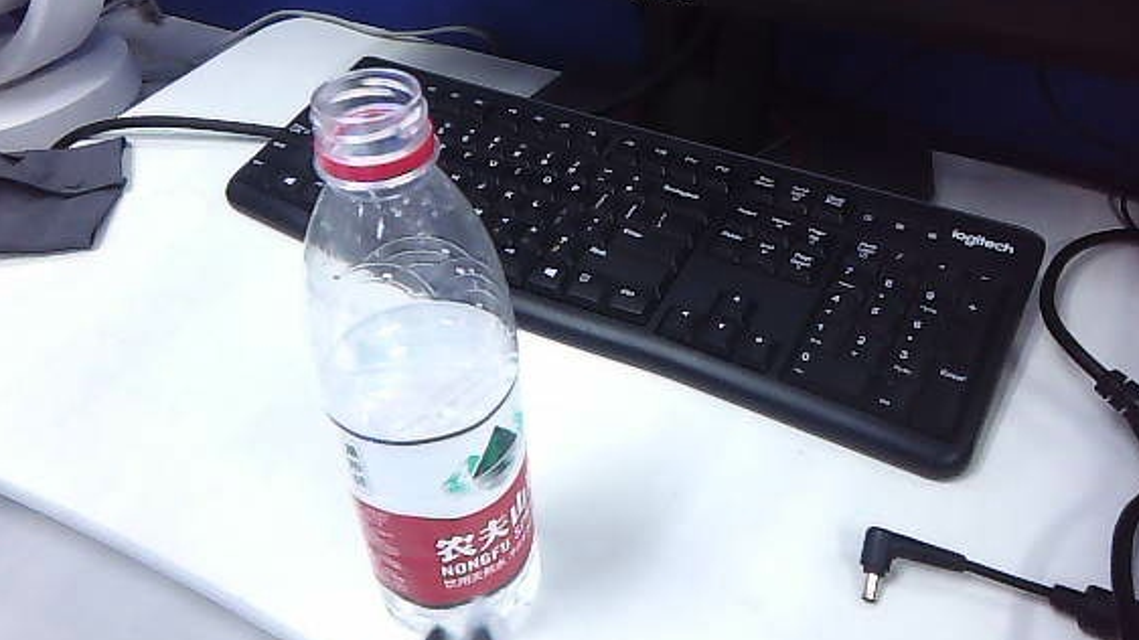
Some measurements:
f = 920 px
For a two-finger grasp, how wide is the bottle at (420, 404)?
Answer: Just about 5.9 centimetres.
Farther one, the bottle at (420, 404) or the loose plug at (874, 562)?
Answer: The loose plug, it's more distant.
